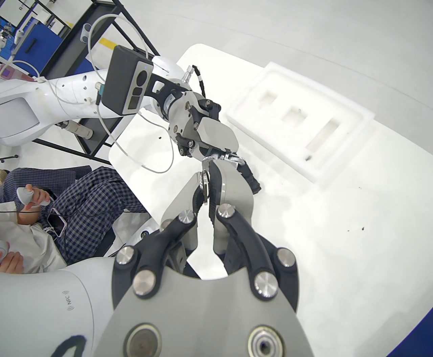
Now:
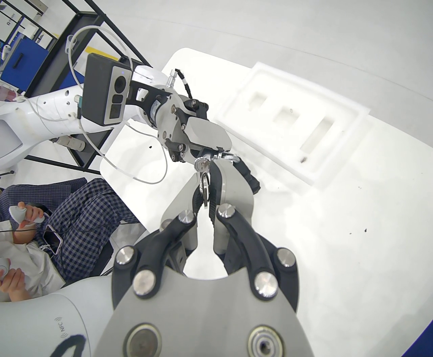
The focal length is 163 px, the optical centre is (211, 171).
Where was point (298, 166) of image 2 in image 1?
[303, 163]
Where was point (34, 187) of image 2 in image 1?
[40, 171]
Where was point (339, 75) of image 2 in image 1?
[347, 81]
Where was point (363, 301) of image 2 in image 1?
[357, 296]
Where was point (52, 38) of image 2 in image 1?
[63, 25]
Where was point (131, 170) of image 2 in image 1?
[140, 158]
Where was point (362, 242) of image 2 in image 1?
[359, 240]
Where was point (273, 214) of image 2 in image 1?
[276, 208]
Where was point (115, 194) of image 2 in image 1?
[121, 182]
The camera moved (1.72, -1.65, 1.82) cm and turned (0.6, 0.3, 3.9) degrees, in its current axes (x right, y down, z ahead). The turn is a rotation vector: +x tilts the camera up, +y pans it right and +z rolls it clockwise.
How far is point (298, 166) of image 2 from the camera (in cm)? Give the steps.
Same point in image 1: (303, 163)
Lens distortion: small
Without the rotation = (303, 163) rotated by (-0.6, -0.3, -3.9) degrees = (301, 159)
Shift in y = 159 - 166 = -7 px, too small to triangulate
Depth ~ 35.8 cm
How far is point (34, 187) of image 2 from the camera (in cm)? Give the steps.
Same point in image 1: (40, 171)
Lens distortion: too large to triangulate
Depth ~ 94.5 cm
